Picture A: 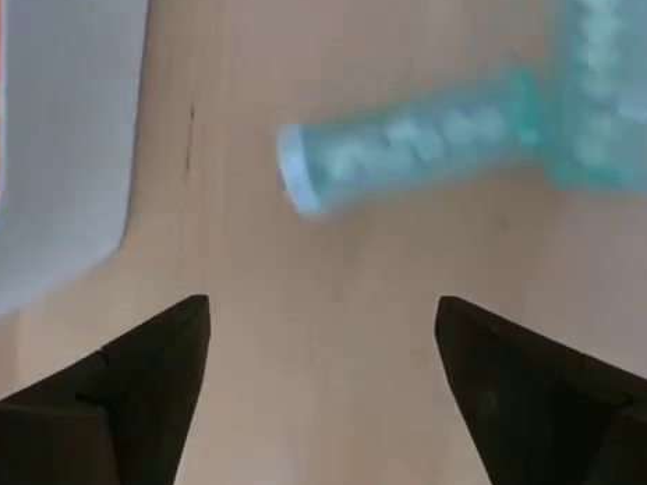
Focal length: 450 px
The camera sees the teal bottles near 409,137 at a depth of 13.6 cm.
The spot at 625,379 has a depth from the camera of 7.0 cm.
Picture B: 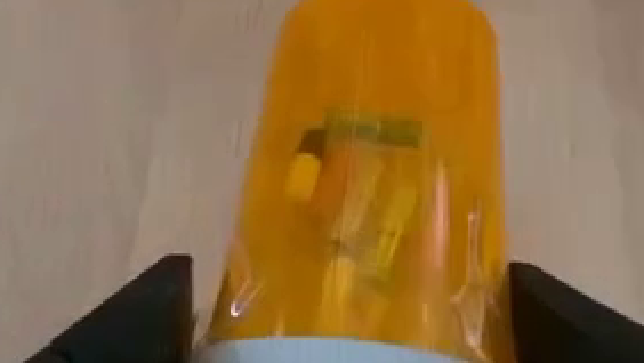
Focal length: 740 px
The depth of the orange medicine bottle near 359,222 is 9.0 cm.
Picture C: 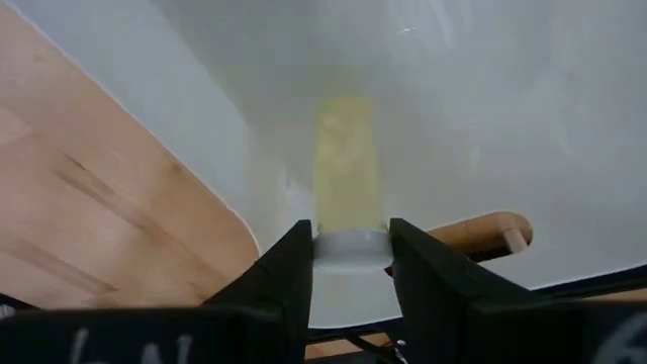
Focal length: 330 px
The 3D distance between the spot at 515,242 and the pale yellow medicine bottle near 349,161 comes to 16.9 cm.
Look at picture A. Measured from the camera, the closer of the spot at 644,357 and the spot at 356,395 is the spot at 644,357.
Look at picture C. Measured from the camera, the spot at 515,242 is 22.2 cm away.
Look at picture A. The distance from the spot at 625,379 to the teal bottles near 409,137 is 8.5 cm.
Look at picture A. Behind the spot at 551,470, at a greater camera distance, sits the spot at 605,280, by 6.2 cm.
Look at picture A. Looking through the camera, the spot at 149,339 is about 7.9 cm away.
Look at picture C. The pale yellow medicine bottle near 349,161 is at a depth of 11.3 cm.
